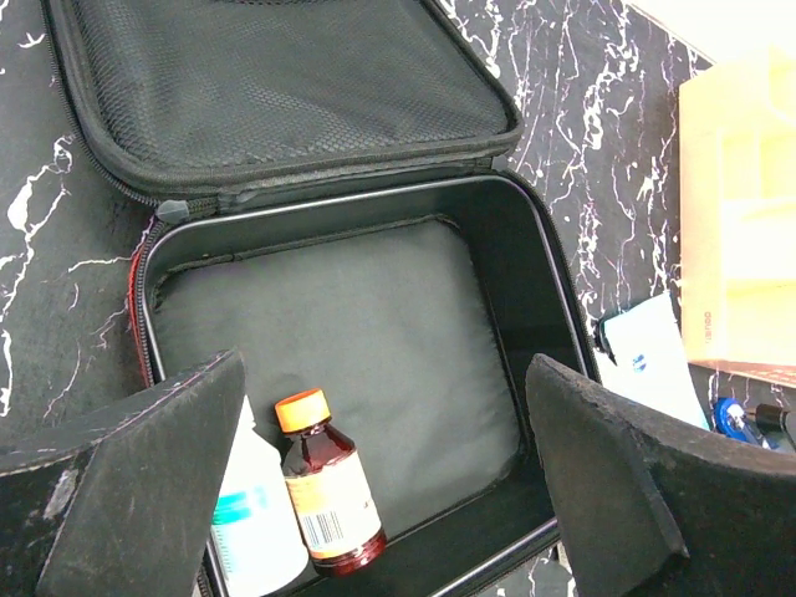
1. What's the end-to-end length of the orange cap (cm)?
2.8 cm.
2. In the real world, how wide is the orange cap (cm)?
1.9 cm.
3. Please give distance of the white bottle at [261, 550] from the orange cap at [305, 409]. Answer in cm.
7.4 cm.
